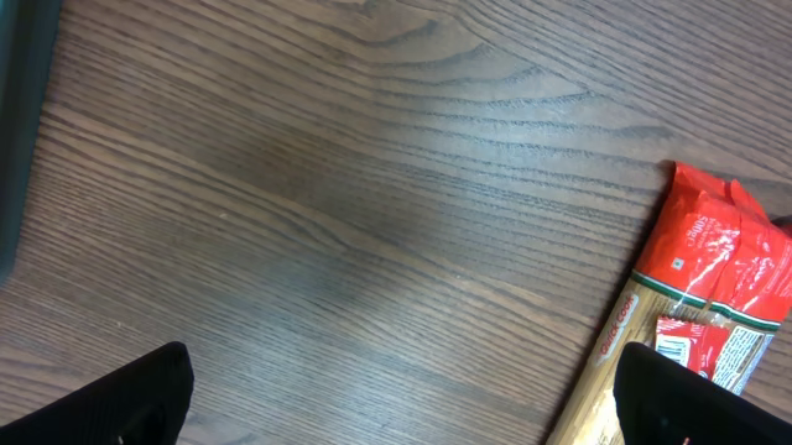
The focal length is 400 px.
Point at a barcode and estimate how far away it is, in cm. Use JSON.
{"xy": [675, 345], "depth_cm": 21.4}
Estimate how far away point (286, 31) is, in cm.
21.6
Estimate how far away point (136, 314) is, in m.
0.25
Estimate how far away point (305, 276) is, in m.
0.25
